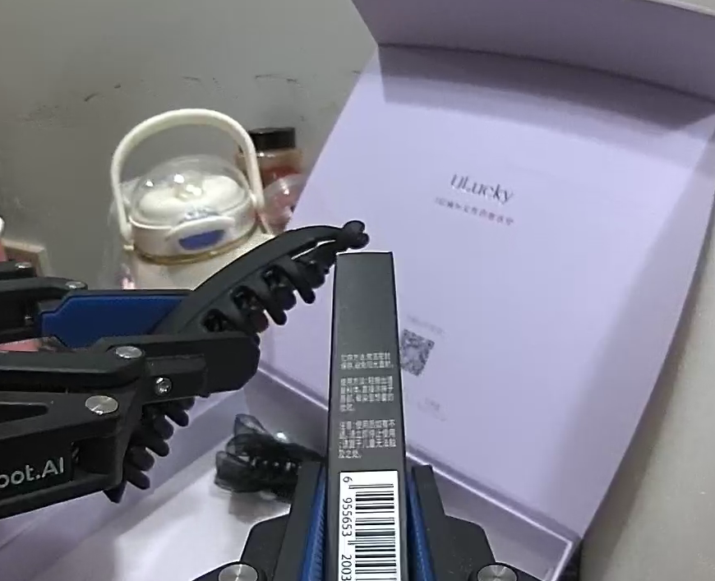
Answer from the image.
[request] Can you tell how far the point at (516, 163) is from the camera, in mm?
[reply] It's 242 mm away.
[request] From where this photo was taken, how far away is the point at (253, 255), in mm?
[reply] That's 171 mm.
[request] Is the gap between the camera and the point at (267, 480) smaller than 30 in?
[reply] yes
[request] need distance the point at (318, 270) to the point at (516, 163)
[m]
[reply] 0.13 m or so.
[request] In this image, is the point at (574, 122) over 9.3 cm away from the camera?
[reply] yes
